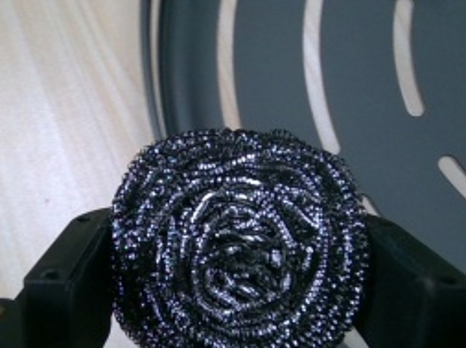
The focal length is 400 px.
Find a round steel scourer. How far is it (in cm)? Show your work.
Pixel: (240, 229)
Edge pixels: (113, 260), (367, 260)
Apparent span = 367 − 113 = 254 px
Physical span ≈ 4.6 cm
Depth = focal length × physical span ÷ apparent span = 400 × 4.6 ÷ 254 = 7.2 cm
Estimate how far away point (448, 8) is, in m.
0.179
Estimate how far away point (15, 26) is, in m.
0.208
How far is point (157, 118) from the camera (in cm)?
19.2
